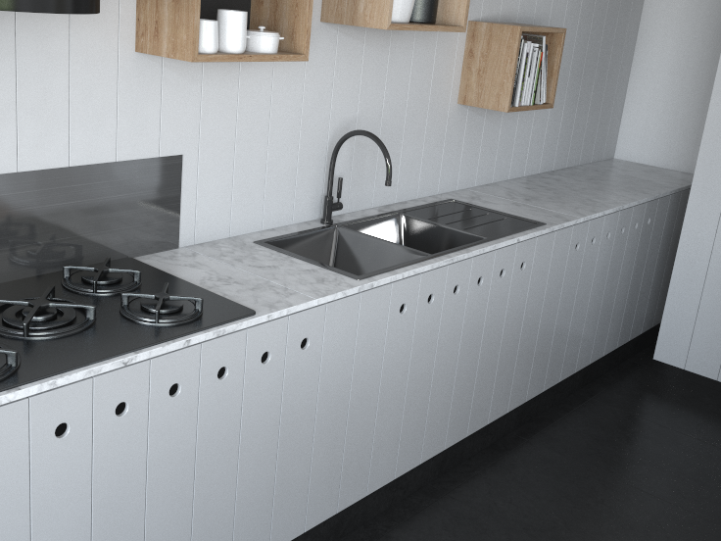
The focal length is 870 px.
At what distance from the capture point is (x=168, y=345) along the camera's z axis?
6.54ft

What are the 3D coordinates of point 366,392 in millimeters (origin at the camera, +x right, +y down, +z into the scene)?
(19, 380, 2711)

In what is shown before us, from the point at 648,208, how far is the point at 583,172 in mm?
540

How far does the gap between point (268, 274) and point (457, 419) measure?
1.09m

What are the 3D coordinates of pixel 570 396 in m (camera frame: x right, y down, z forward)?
(0.97, 0.58, 4.08)

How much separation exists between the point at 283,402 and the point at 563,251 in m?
1.63

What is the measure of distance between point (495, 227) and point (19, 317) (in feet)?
6.15

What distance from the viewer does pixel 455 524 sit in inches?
118

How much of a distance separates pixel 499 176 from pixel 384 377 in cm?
171

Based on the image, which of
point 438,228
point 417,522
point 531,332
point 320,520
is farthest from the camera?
point 531,332

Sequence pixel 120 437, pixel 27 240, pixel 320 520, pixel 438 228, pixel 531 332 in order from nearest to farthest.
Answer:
1. pixel 120 437
2. pixel 27 240
3. pixel 320 520
4. pixel 438 228
5. pixel 531 332

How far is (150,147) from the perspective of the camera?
250 cm

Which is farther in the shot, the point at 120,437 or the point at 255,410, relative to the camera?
the point at 255,410

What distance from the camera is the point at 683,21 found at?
479cm

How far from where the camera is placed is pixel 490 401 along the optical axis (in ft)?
11.2

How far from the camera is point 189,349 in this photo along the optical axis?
2049 mm

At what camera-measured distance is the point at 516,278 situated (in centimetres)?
331

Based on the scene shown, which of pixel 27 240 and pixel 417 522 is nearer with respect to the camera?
pixel 27 240

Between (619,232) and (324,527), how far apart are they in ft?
6.69

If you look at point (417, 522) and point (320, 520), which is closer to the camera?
point (320, 520)

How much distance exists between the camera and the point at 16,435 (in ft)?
5.67

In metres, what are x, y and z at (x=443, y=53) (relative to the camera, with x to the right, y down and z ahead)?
(0.33, -0.88, 3.53)

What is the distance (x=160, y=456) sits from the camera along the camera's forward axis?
2072 mm
